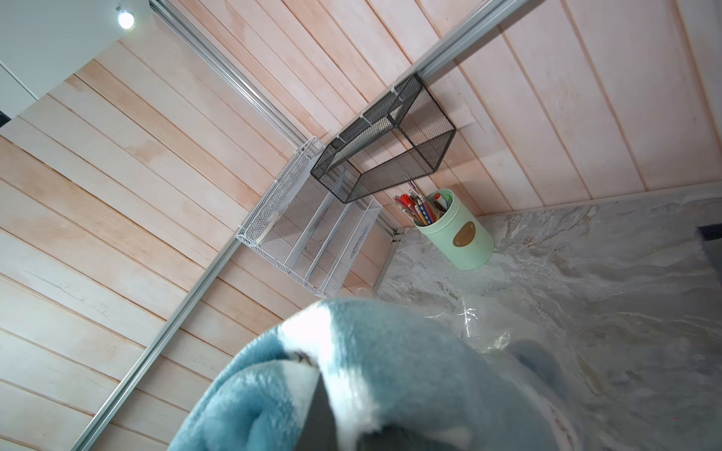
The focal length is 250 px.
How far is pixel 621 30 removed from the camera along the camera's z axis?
1.026 ft

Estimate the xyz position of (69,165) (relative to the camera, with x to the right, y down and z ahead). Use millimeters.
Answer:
(-612, -118, 556)

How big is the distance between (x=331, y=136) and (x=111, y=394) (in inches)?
30.34

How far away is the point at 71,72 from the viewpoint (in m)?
0.572

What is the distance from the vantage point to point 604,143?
0.407 metres

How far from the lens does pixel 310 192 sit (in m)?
0.733

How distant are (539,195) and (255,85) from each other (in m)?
0.776

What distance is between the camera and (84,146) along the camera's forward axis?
0.570m

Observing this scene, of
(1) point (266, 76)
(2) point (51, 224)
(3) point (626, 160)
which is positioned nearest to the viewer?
(3) point (626, 160)

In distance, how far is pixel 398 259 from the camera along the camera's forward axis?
2.674 feet

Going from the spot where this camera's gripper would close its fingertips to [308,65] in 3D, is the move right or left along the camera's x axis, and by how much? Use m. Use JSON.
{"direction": "left", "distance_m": 0.091}

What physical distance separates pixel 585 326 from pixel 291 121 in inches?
31.33

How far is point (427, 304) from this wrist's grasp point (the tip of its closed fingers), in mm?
569

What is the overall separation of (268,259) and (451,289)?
1.525ft

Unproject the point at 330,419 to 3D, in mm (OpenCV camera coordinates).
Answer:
(-4, 45, 62)

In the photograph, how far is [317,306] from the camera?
0.307 ft

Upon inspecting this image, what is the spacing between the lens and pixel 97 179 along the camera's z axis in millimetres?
575

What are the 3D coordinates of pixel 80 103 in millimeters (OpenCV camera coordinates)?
(-606, -252, 574)

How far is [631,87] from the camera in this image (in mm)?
344

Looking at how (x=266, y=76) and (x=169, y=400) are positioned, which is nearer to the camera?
(x=169, y=400)

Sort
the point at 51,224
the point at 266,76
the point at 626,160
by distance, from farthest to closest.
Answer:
the point at 266,76 → the point at 51,224 → the point at 626,160

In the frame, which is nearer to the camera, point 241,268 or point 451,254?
point 451,254

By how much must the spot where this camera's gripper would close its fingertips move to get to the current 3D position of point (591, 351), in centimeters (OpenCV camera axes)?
(33.4, 11.3, 24.9)

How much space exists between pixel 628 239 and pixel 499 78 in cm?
30.8

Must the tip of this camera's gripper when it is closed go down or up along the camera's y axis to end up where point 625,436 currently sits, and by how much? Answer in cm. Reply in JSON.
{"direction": "down", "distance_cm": 17.5}

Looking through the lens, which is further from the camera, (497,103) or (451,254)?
(451,254)

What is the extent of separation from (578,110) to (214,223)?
30.92 inches
